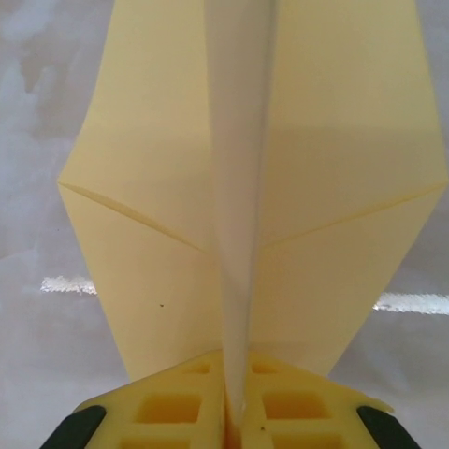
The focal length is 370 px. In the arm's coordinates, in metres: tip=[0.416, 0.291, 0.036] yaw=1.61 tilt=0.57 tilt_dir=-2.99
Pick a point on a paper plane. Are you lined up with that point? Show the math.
Paper plane: at (254, 187)
Where the gripper would land: (238, 346)
Gap right in the picture ≈ 0.005 m
Gap up in the picture ≈ 0.050 m
Picture right, in the arm's axes = (cos(yaw), sin(yaw)) = (cos(1.61), sin(1.61)) = (-0.039, 0.999)
Picture up, in the arm's axes = (-sin(yaw), cos(yaw)) = (-0.999, -0.039)
Move = gap right * picture right + gap up * picture up = 0.005 * (-0.039, 0.999) + 0.050 * (-0.999, -0.039) = (-0.050, 0.003) m
Goal = tip + move = (0.416, 0.291) + (-0.050, 0.003) = (0.366, 0.294) m
Distance to move = sqrt((-0.050)^2 + 0.003^2) = 0.050 m
Lined up (within 0.02 m)? 0.050 >= 0.02, so no
